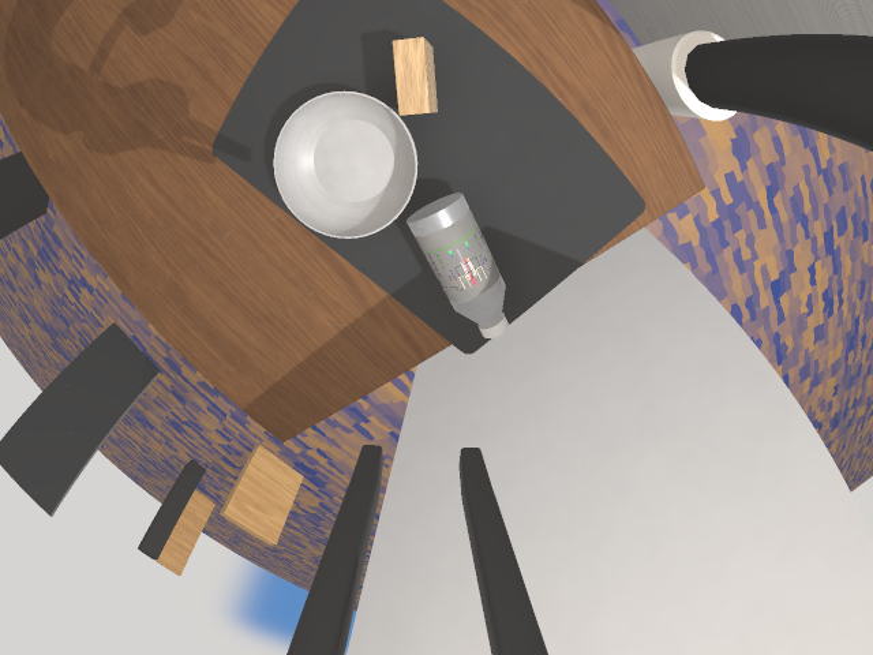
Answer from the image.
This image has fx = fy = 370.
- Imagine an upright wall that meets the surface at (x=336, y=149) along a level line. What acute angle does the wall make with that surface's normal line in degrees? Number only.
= 0
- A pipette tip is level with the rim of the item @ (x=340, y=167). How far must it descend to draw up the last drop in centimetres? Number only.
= 3.3
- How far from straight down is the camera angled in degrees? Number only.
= 34
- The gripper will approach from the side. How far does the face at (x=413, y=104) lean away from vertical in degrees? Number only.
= 90
